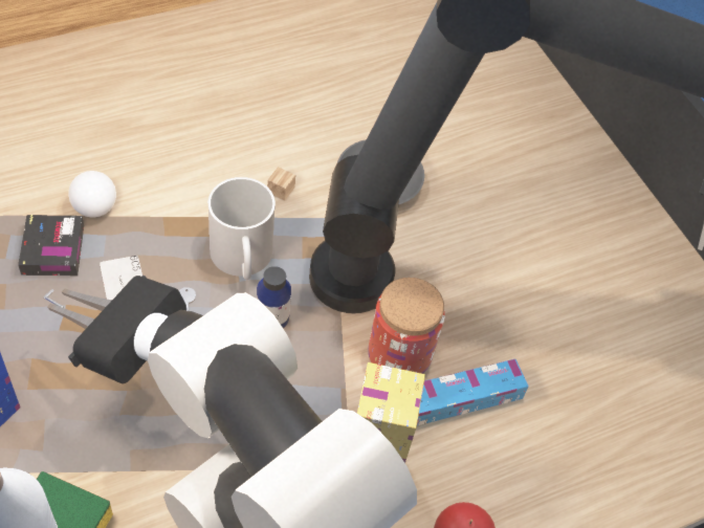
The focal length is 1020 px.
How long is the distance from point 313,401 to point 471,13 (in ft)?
1.894

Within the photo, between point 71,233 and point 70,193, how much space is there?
0.192 ft

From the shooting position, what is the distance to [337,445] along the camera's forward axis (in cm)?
86.2

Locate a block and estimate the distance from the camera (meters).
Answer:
[281,183], 1.520 meters

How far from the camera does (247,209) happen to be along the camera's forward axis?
4.817 ft

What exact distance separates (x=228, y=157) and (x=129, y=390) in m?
0.423

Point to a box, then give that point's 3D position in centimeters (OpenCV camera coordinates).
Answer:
(471, 391), at (15.7, 16.6, 133.9)

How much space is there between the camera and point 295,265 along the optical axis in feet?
4.834

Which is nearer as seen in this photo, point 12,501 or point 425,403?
point 12,501

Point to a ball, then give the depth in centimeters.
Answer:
(92,194), 144.0 centimeters

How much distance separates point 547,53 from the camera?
1778 millimetres

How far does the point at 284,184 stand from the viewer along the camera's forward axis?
4.983ft

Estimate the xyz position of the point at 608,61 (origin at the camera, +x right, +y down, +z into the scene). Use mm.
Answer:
(264, -209, 1056)

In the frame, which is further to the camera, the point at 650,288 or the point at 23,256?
the point at 650,288

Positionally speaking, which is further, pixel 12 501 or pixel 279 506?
pixel 12 501

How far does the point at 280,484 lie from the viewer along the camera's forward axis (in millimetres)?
840

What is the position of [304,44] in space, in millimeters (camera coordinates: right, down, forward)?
(-81, -373, 1742)

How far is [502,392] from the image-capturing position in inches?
52.83

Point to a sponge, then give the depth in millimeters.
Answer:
[74,504], 1198 millimeters

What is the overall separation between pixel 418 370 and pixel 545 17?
0.528 metres

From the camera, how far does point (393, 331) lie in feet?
4.240
